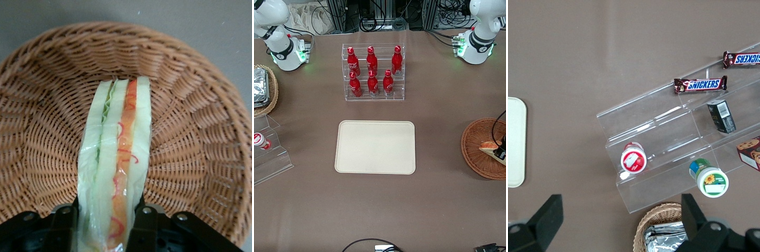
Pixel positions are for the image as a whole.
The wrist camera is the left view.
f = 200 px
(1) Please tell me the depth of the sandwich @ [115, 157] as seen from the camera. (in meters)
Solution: 0.138 m from the camera.
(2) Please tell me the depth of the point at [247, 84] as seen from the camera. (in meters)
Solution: 0.221 m from the camera.
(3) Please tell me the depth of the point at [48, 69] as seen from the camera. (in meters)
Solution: 0.206 m from the camera.
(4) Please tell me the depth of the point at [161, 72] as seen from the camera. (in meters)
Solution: 0.196 m from the camera.
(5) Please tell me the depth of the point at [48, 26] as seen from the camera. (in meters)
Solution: 0.231 m from the camera.
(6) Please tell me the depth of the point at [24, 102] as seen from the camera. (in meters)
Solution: 0.223 m from the camera.
